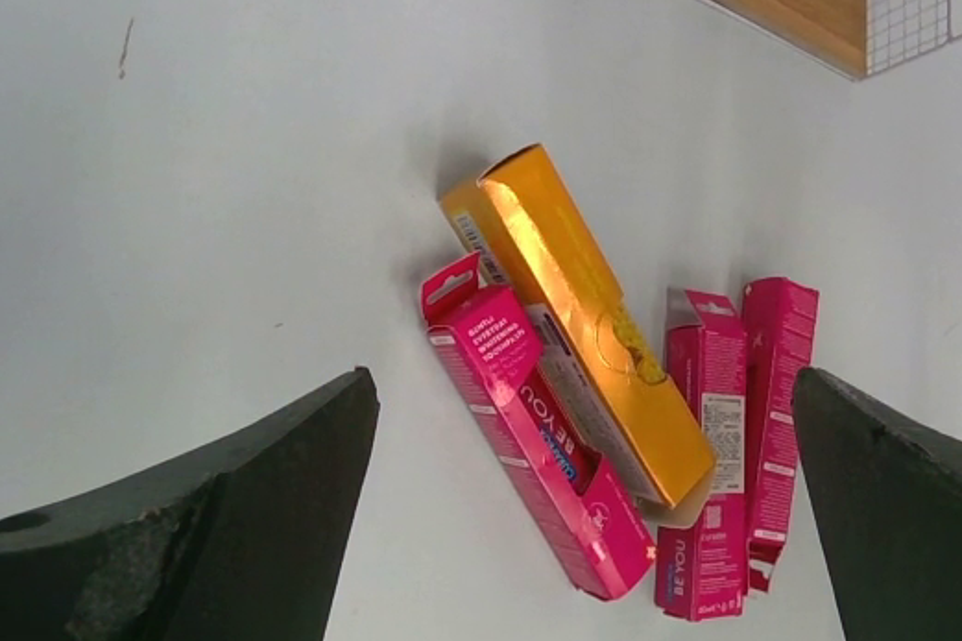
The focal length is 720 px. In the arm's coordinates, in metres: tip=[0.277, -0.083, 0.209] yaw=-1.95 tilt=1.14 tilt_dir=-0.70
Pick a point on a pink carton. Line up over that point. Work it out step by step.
Pink carton: at (538, 435)
Where the gripper would land: (326, 403)
Error right in the image ≈ 0.087 m
Error up in the image ≈ -0.014 m
Image right, in the arm's axes = (cos(yaw), sin(yaw)) = (cos(-1.95), sin(-1.95)) = (-0.370, -0.929)
Image up, in the arm's axes = (-sin(yaw), cos(yaw)) = (0.929, -0.370)
Move = error right × image right + error up × image up = 0.087 × (-0.370, -0.929) + (-0.014) × (0.929, -0.370) = (-0.045, -0.076) m
Target = tip + move = (0.277, -0.083) + (-0.045, -0.076) = (0.232, -0.159) m
Distance to move = √((-0.045)² + (-0.076)²) = 0.088 m
Lined up before moving (within 0.02 m)? 0.088 ≥ 0.02, so no
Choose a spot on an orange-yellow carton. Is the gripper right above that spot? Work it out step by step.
Orange-yellow carton: at (580, 333)
Where the gripper would land: (326, 403)
Error right in the image ≈ 0.101 m
Error up in the image ≈ 0.033 m
Image right, in the arm's axes = (cos(yaw), sin(yaw)) = (cos(-1.95), sin(-1.95)) = (-0.370, -0.929)
Image up, in the arm's axes = (-sin(yaw), cos(yaw)) = (0.929, -0.370)
Move = error right × image right + error up × image up = 0.101 × (-0.370, -0.929) + 0.033 × (0.929, -0.370) = (-0.007, -0.106) m
Target = tip + move = (0.277, -0.083) + (-0.007, -0.106) = (0.270, -0.189) m
Distance to move = √((-0.007)² + (-0.106)²) = 0.106 m
Lined up (within 0.02 m)? 0.106 ≥ 0.02, so no
